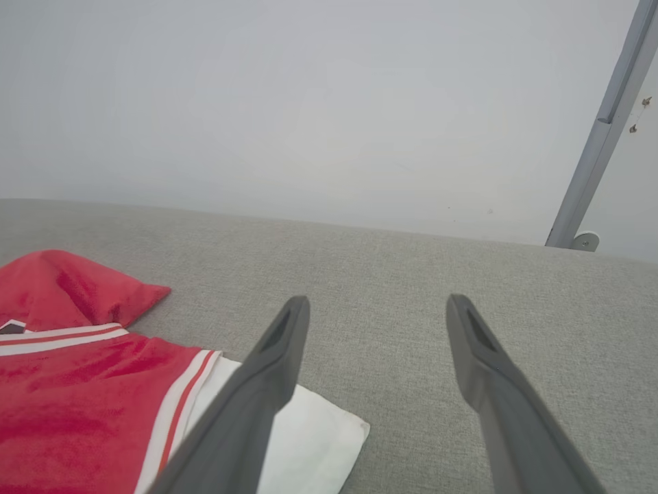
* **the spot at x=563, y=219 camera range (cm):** 53.3
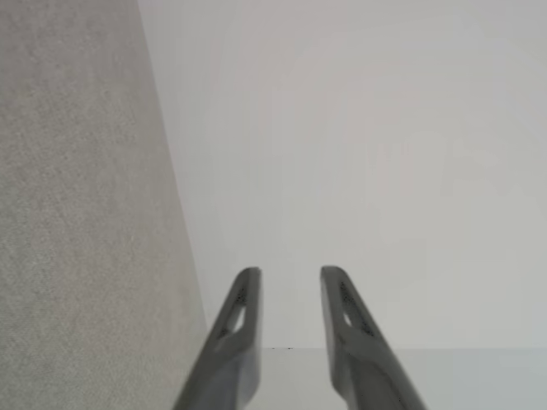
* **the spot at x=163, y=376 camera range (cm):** 33.4
